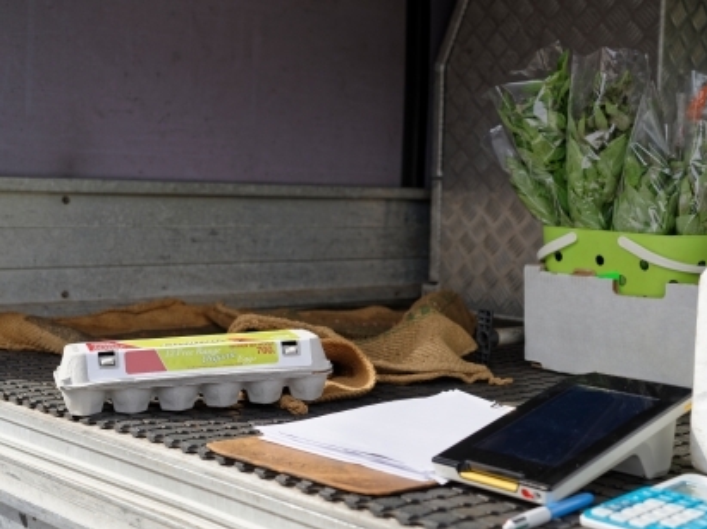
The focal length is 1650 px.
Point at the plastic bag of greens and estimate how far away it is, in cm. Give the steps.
Position in the image: (601, 129)
Edges: (584, 227), (614, 50)
Size in pixels = √((614 − 584)² + (227 − 50)²) = 180 px
Physical size ≈ 22.6 cm
Depth = focal length × physical size / size in pixels = 1650 × 22.6 / 180 = 207.2 cm
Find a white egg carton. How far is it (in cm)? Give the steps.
Position in the image: (191, 371)
Edges: (54, 378), (329, 364)
Size in pixels = √((329 − 54)² + (378 − 364)²) = 275 px
Physical size ≈ 29.6 cm
Depth = focal length × physical size / size in pixels = 1650 × 29.6 / 275 = 177.6 cm
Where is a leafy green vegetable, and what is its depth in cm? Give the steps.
Position in the image: (539, 141)
Edges: (535, 79), (544, 224)
Size in pixels = √((544 − 535)² + (224 − 79)²) = 145 px
Physical size ≈ 18.6 cm
Depth = focal length × physical size / size in pixels = 1650 × 18.6 / 145 = 211.7 cm
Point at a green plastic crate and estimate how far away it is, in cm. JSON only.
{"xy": [637, 256], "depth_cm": 202.4}
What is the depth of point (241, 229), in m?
2.519
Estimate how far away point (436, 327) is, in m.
2.128
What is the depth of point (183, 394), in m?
1.773
